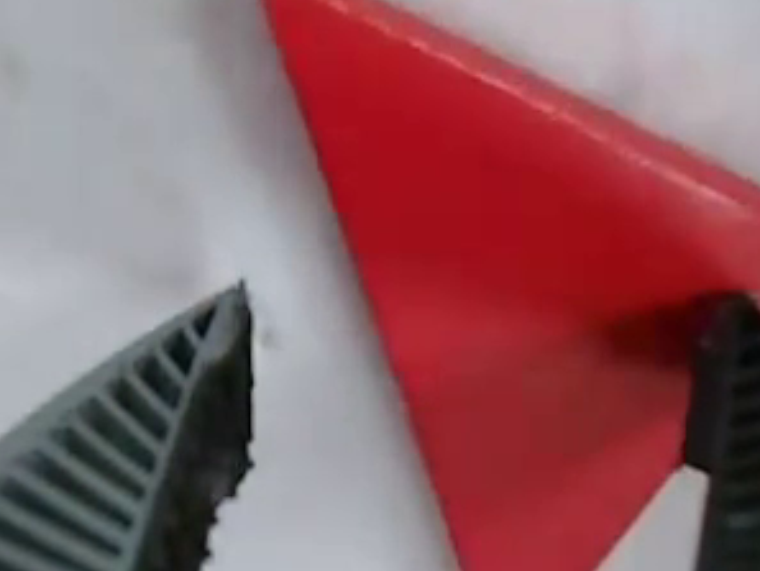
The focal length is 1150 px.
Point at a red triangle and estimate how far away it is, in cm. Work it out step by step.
Location: (525, 229)
Endpoints: (374, 311), (746, 180)
Span in the image = sqrt((746 - 374)^2 + (311 - 180)^2) = 394 px
Actual span ≈ 4.0 cm
Depth = focal length * actual span / span in the image = 1150 * 4.0 / 394 = 11.7 cm
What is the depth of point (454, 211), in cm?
11.6
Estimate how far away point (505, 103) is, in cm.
11.1
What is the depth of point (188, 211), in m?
0.125
